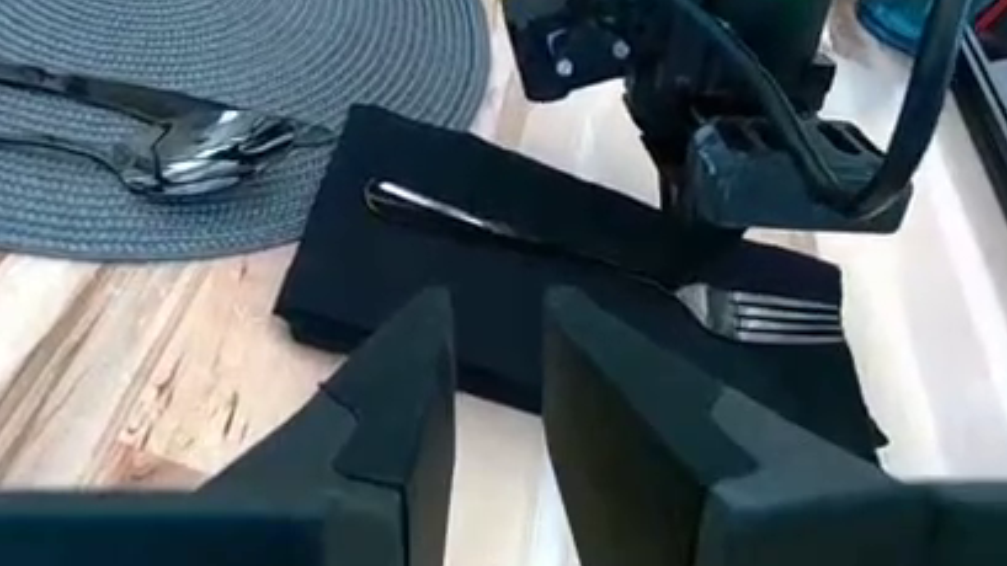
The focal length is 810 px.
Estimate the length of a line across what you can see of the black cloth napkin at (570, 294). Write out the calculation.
Real span ≈ 23.9 cm
Endpoints: (310, 215), (857, 382)
Span in pixels = √((857 - 310)² + (382 - 215)²) = 572 px
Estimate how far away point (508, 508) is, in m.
0.260
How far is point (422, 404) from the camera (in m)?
0.072
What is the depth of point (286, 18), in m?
0.394
